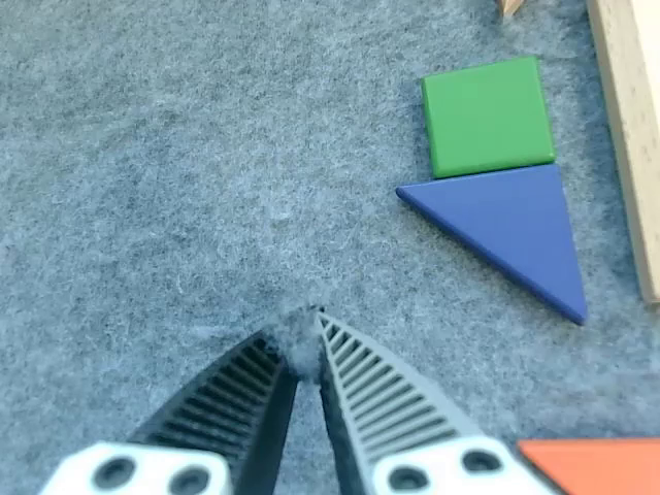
Tell me how far into the scene the spot at pixel (24,434) sits, measured from the camera.
(a) 0.338 metres
(b) 0.676 metres
(c) 0.169 metres
c
Can you tell how far the dark blue triangle at pixel (507,232) is from the camera?
(a) 0.210 metres
(b) 0.132 metres
b
At what distance from the camera does the spot at pixel (392,42) appear?
(a) 0.295 metres
(b) 0.954 metres
(c) 0.164 metres
(d) 0.531 metres
c
Work out whether the spot at pixel (645,67) or the spot at pixel (81,362) is the more distant one.
(a) the spot at pixel (81,362)
(b) the spot at pixel (645,67)
a
Q: distance between the dark blue triangle at pixel (507,232) and the spot at pixel (435,315)?
(a) 0.032 metres
(b) 0.016 metres
a
How far is the spot at pixel (435,315) from where the picture was taken?
(a) 0.307 metres
(b) 0.142 metres
(c) 0.066 metres
(d) 0.030 metres
b
